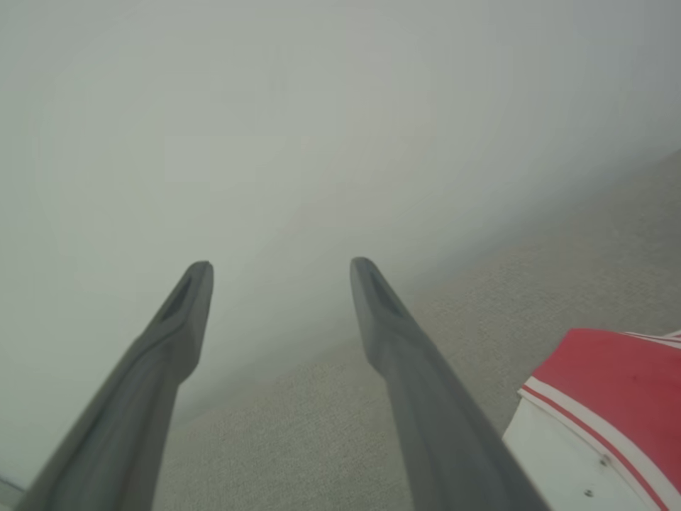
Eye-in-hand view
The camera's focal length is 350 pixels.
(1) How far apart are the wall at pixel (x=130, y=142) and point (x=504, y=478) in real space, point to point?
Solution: 43.4 centimetres
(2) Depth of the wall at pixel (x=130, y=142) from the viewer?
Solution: 36.0 centimetres
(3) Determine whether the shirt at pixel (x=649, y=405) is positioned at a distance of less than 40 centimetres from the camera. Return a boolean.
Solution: true
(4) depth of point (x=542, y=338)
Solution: 32.8 centimetres
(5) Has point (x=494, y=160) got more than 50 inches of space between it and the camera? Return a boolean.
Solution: false
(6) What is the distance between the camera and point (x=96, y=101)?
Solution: 33.4 centimetres
